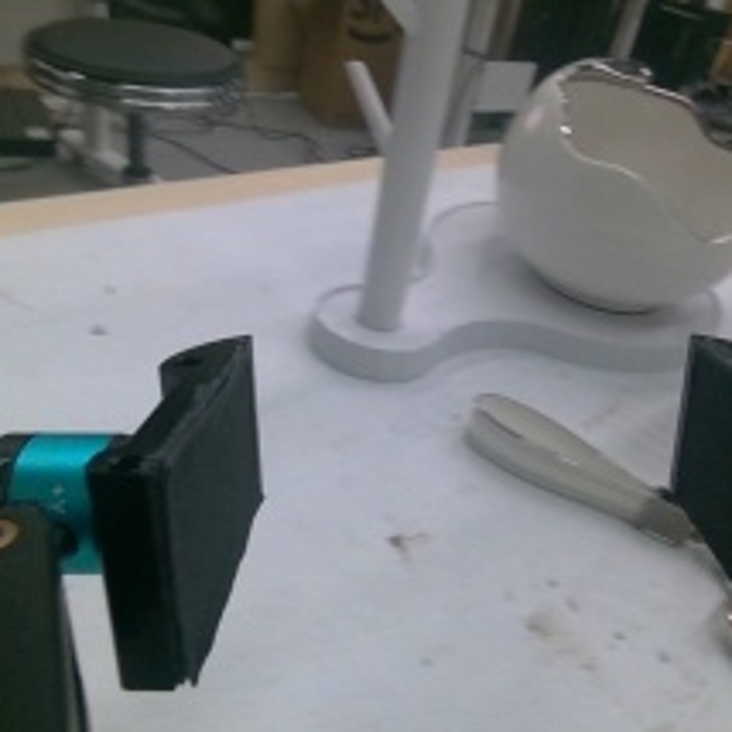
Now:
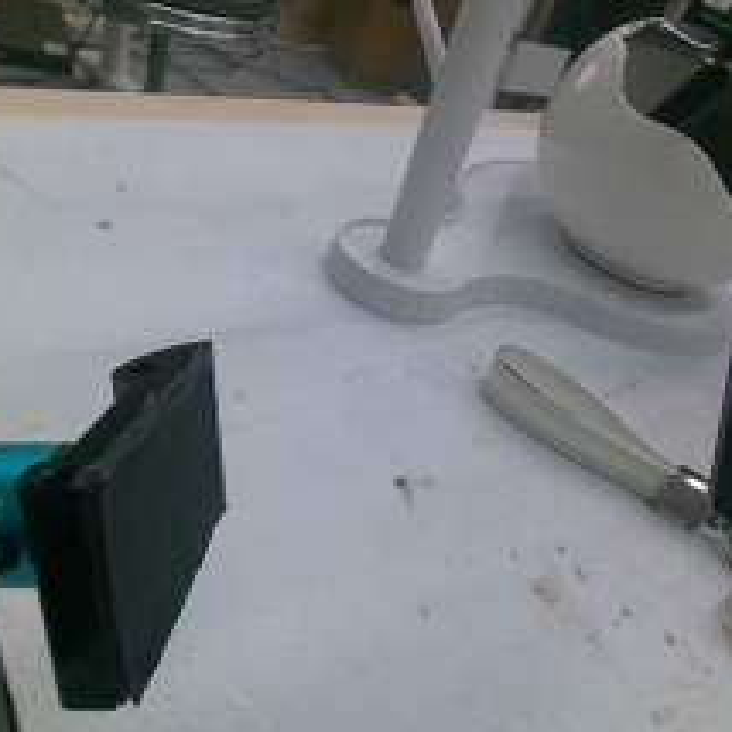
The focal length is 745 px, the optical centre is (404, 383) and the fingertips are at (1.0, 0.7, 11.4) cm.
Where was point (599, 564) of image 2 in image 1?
[590, 593]
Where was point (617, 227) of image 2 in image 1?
[579, 259]
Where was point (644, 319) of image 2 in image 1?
[616, 343]
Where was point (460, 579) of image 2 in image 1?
[458, 627]
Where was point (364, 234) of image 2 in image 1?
[339, 301]
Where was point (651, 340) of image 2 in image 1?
[626, 362]
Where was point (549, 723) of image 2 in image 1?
out of view
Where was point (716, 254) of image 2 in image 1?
[675, 272]
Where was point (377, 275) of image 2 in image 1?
[354, 341]
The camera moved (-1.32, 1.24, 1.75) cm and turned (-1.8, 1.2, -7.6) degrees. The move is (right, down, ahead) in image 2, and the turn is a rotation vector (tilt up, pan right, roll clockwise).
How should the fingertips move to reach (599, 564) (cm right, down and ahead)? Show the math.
Same point in image 1: (590, 593)
Lens distortion: small
Without the rotation = (590, 593) rotated by (1.8, -1.2, 7.6) degrees = (545, 588)
Shift in x = 545 - 599 = -54 px
Pixels from centre = 545 - 404 = 141 px
Depth = (focal length × move right - pixels from centre × move ahead) / shift = (745 × (-1.32) - 141 × 1.75) / (-54) = (-983.4 - 246.75) / (-54) = -1230.15 / (-54) = 22.8 cm
Right of the camera = (x - centre x) × depth / focal length = (599 - 404) × 22.8 / 745 = 6.0 cm
Down from the camera = (y - centre y) × depth / focal length = (564 - 383) × 22.8 / 745 = 5.5 cm
Offset = (right, down, depth) - fingertips = (6.0, 5.5, 22.8) - (1.0, 0.7, 11.4) = (5.0, 4.8, 11.4) cm
Would closing now pinch that exact spot? no
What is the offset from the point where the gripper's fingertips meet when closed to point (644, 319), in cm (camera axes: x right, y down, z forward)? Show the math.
Same point in image 1: (616, 343)
Lens distortion: small
Without the rotation = (616, 343) rotated by (1.8, -1.2, 7.6) degrees = (605, 347)
Shift in x = 605 - 644 = -39 px
Pixels from centre = 605 - 404 = 201 px
Depth = (focal length × move right - pixels from centre × move ahead) / shift = (745 × (-1.32) - 201 × 1.75) / (-39) = (-983.4 - 351.75) / (-39) = -1335.15 / (-39) = 34.2 cm
Right of the camera = (x - centre x) × depth / focal length = (644 - 404) × 34.2 / 745 = 11.0 cm
Down from the camera = (y - centre y) × depth / focal length = (319 - 383) × 34.2 / 745 = -2.9 cm
Offset = (right, down, depth) - fingertips = (11.0, -2.9, 34.2) - (1.0, 0.7, 11.4) = (10.0, -3.6, 22.8) cm
Would closing now pinch that exact spot? no
